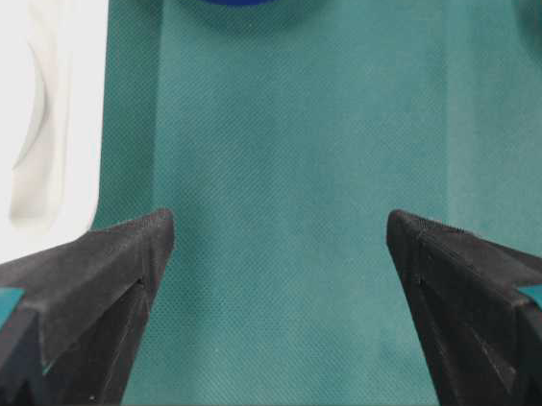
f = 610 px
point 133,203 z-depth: 230 millimetres
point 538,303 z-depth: 93 millimetres
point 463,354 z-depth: 128 millimetres
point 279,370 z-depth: 225 millimetres
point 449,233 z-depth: 136 millimetres
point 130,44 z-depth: 240 millimetres
